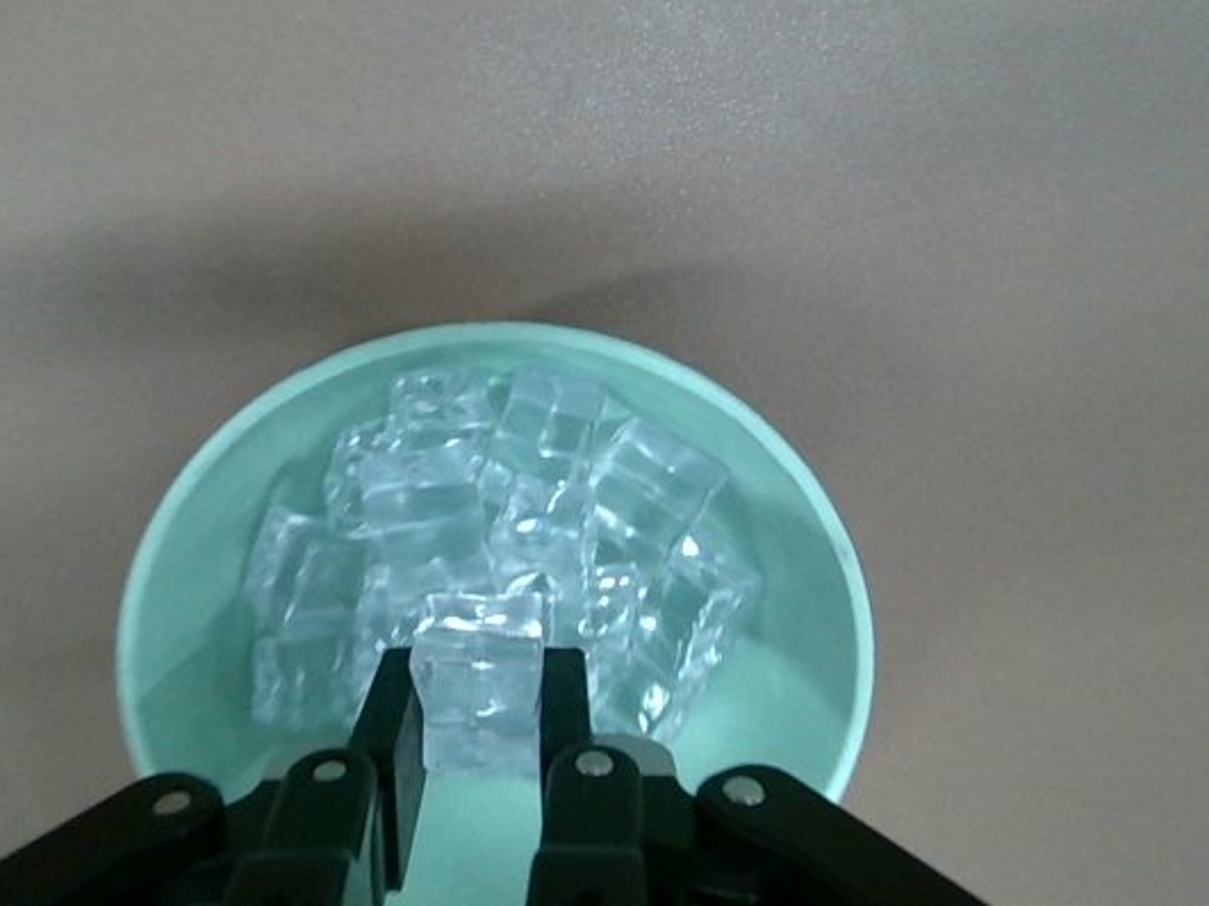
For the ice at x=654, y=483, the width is 1in.
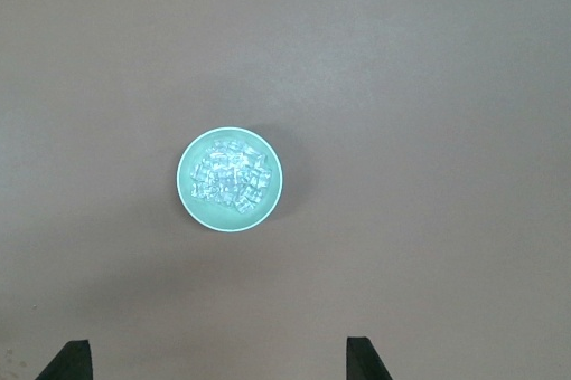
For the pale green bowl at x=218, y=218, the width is 5in.
